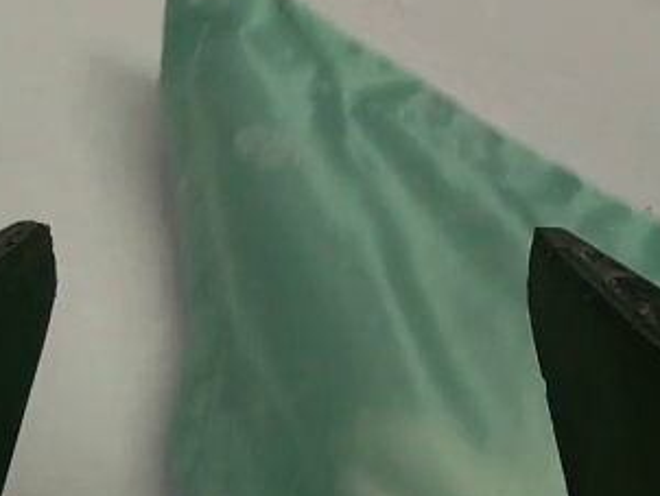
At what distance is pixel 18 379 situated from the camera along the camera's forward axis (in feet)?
0.452

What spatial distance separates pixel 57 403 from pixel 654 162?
37.0 cm

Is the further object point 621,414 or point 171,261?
point 171,261

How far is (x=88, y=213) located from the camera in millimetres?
446

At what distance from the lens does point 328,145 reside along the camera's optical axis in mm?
404

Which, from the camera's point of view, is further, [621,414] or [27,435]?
[27,435]

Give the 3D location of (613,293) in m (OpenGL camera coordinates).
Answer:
(0.036, -0.006, -0.110)

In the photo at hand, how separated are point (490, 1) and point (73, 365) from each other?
1.066 ft

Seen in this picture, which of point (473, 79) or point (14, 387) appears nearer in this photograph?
point (14, 387)

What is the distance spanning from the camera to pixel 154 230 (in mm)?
452

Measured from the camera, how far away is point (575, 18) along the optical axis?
536 millimetres

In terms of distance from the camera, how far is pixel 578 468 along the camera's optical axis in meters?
0.125

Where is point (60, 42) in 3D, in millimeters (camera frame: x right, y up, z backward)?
(-149, 113, -460)

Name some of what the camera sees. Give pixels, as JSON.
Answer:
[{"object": "green cloth", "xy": [357, 339]}]

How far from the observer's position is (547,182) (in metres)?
0.487

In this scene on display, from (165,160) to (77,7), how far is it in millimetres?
101

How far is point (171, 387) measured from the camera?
1.441 feet

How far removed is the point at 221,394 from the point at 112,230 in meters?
0.105
